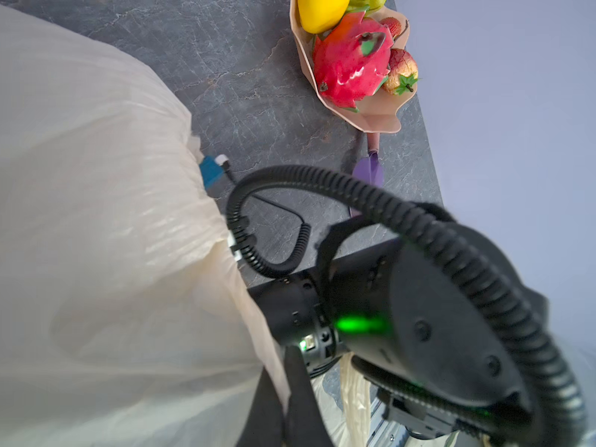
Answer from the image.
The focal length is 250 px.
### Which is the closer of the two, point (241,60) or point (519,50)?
point (241,60)

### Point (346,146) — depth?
41.8cm

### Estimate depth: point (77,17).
20.8cm

